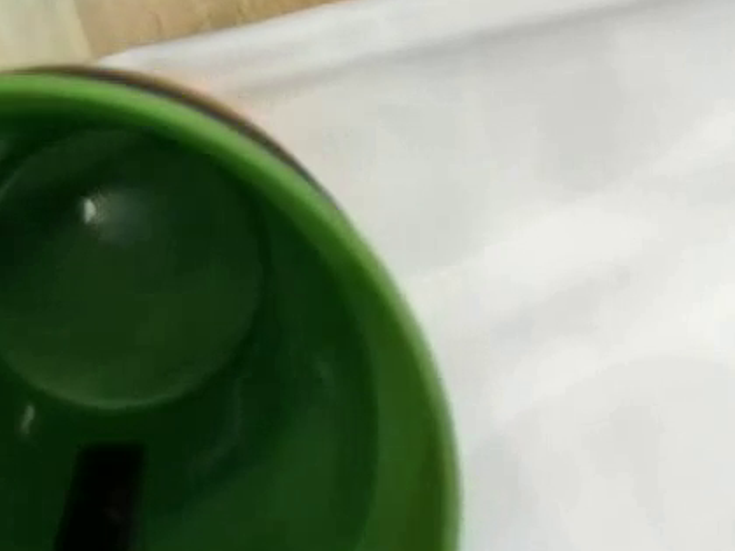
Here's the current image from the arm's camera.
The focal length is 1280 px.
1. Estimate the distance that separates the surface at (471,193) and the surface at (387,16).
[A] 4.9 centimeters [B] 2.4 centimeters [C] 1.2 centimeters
[A]
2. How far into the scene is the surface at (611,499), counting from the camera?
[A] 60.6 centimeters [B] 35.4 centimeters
[B]
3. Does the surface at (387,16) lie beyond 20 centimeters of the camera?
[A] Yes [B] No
[A]
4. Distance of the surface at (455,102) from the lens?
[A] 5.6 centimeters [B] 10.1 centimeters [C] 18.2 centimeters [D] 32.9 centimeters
[D]
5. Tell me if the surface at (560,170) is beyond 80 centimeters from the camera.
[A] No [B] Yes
[A]
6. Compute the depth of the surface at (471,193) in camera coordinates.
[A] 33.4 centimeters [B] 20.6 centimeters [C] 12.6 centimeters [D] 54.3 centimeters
[A]
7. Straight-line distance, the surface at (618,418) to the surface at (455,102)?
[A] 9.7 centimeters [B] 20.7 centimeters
[A]
